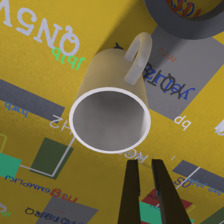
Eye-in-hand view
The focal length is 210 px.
range to the mug at (x=113, y=110) ... 25 centimeters
nearest pick (the point at (x=114, y=60), the point at (x=202, y=73)) ... the point at (x=114, y=60)
sensor-to-point at (x=157, y=113) distance ... 29 centimeters
front-most of the point at (x=22, y=164), the point at (x=93, y=130) ... the point at (x=93, y=130)
more distant: the point at (x=212, y=166) or the point at (x=82, y=75) ... the point at (x=212, y=166)
